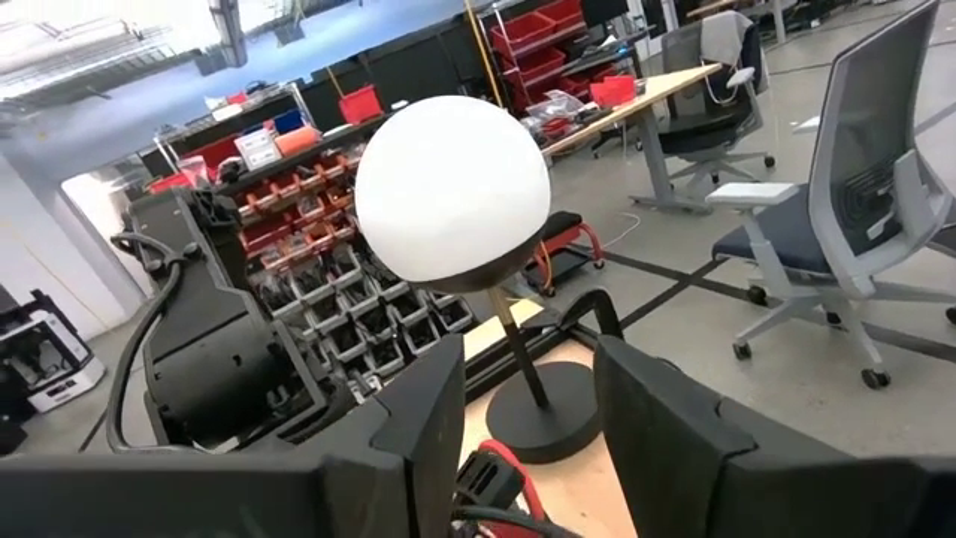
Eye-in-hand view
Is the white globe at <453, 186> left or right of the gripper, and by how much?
left 0.035 metres
